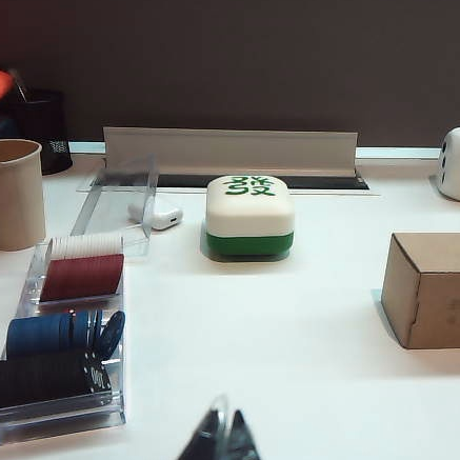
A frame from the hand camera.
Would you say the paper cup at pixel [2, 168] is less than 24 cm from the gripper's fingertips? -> No.
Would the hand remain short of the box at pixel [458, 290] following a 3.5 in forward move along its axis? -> Yes.
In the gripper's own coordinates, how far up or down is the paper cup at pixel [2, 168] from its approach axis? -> 7.5 cm down.
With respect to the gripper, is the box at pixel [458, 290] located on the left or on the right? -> Right.
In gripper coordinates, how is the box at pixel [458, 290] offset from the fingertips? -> 14.2 cm right, 12.0 cm down and 22.0 cm forward.
